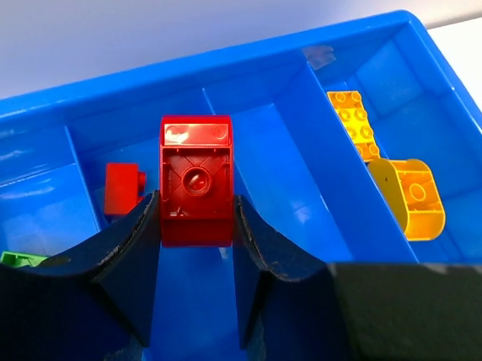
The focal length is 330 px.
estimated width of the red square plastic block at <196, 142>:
3.0 cm
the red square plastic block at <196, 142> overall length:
5.4 cm
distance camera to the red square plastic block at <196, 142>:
13.5 cm
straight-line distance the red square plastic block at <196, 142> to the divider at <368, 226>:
15.5 cm
